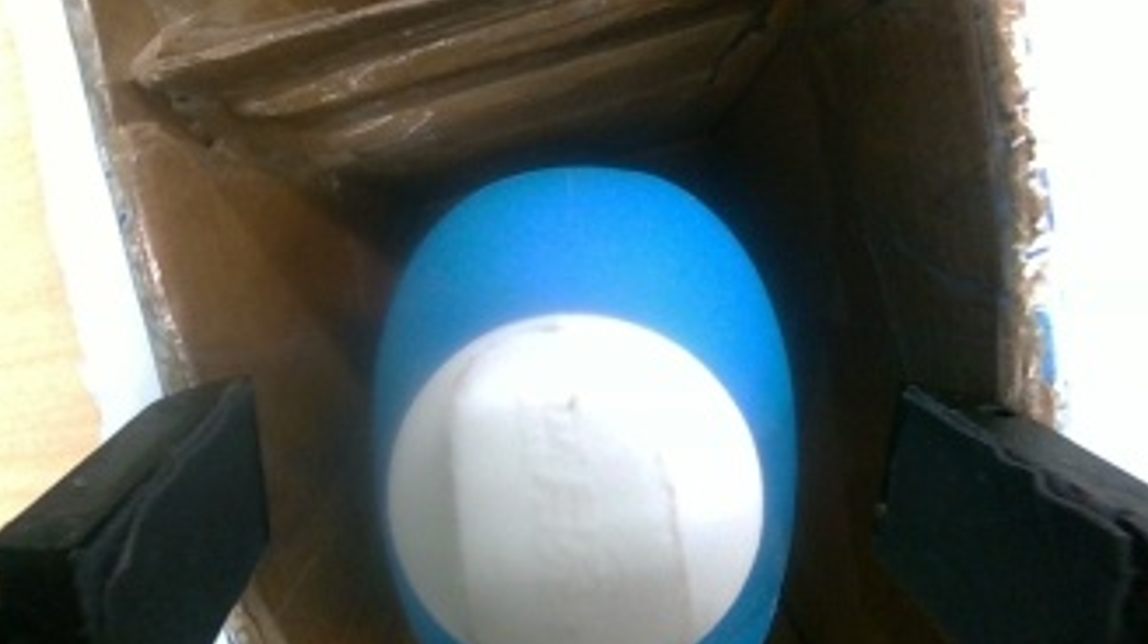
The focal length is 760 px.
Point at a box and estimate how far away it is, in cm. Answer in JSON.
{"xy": [855, 152], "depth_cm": 11.4}
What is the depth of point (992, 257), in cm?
8.5
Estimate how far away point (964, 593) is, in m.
0.077
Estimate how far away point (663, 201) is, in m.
0.092
